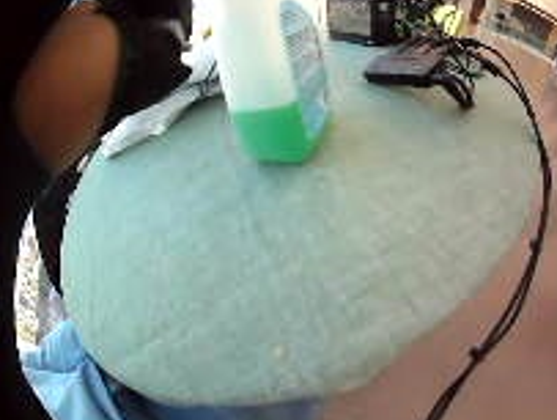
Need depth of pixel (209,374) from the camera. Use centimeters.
10 cm.
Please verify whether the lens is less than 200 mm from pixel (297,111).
Yes.
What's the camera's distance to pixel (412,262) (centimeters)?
10 cm.
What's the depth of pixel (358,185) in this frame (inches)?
6 in.
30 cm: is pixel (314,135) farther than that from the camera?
No.
